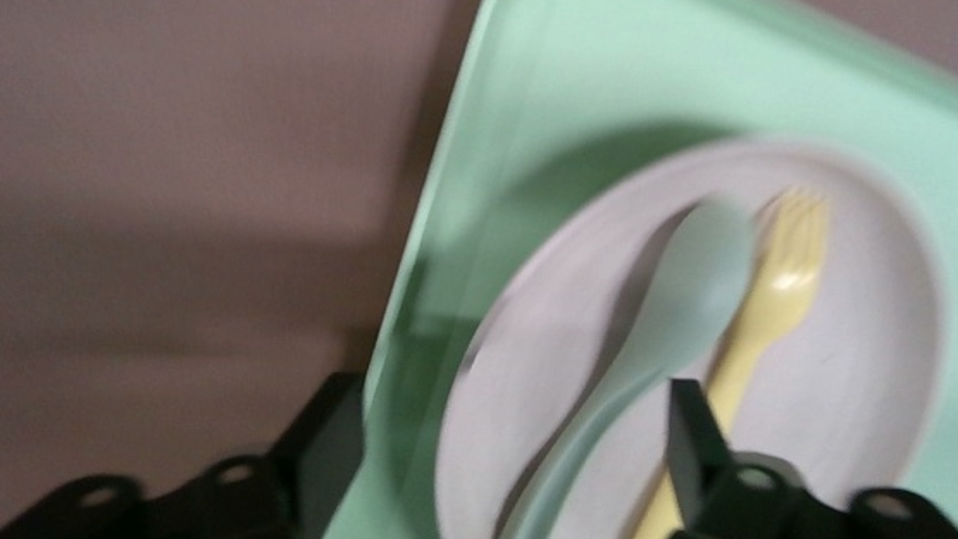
teleop check: sideways distance from claw to the fork near (x=767, y=307) in mm? Close to 83 millimeters to the right.
Along the gripper's forward direction, how far do the fingertips have left to the fork near (x=767, y=307) in mm? 68 millimeters or so.
how far from the plate near (x=862, y=326) are the gripper tips right now
I need it in mm. That's about 160 millimeters.
How far should the fingers shift up or down, in the wrist frame, to be in line with the fork near (x=767, y=307) in mm? Offset is 11 millimeters up.
